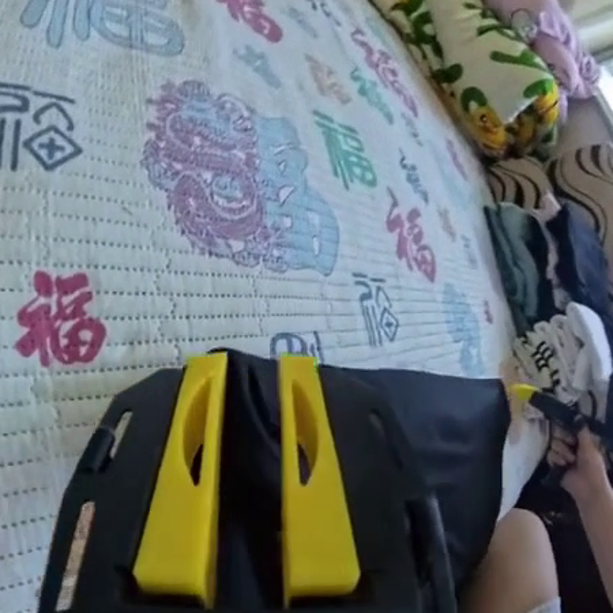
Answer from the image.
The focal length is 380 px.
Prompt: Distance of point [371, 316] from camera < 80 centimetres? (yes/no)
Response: yes

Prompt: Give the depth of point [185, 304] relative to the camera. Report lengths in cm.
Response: 20.5

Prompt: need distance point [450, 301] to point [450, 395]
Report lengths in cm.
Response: 15.6

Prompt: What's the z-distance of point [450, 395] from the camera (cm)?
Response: 37.4

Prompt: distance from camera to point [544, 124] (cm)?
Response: 102.4

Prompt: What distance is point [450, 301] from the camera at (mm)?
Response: 490

